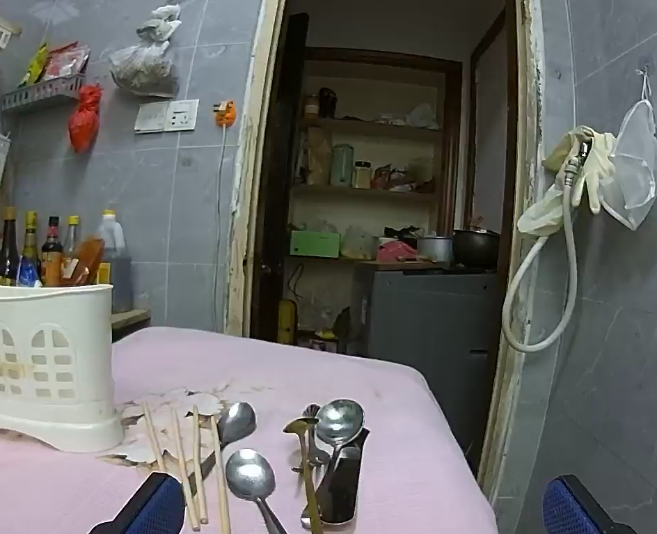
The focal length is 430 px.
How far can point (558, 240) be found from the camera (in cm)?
97.1

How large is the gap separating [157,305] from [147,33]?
2.387ft

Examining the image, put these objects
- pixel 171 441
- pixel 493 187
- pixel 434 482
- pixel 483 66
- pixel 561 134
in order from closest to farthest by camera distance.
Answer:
1. pixel 434 482
2. pixel 171 441
3. pixel 561 134
4. pixel 493 187
5. pixel 483 66

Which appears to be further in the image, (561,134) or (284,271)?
(284,271)

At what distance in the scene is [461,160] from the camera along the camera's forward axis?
2168 mm

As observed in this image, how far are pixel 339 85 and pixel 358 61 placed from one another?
18.5 centimetres

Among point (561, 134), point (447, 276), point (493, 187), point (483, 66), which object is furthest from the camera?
point (483, 66)

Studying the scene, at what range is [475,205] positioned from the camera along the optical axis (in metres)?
1.972

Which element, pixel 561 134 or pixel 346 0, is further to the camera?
pixel 346 0

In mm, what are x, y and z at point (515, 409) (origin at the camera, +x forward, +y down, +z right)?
(1009, 364, 495)

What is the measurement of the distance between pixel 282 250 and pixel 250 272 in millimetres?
991

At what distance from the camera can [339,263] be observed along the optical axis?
2323mm

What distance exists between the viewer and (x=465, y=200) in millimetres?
2104

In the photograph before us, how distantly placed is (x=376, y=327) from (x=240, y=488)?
1146mm

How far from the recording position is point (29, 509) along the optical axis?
0.188m

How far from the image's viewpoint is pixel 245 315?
1.063 m

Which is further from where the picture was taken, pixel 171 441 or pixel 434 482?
pixel 171 441

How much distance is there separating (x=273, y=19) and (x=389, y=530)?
3.877 feet

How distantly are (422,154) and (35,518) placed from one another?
2407 mm

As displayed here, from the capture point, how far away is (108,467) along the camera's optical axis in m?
0.259

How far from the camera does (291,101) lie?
1940 millimetres

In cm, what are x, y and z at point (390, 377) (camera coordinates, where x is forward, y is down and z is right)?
(54.6, 14.4, 8.1)

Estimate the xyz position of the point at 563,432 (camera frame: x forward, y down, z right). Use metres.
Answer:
(0.887, 0.388, 0.583)
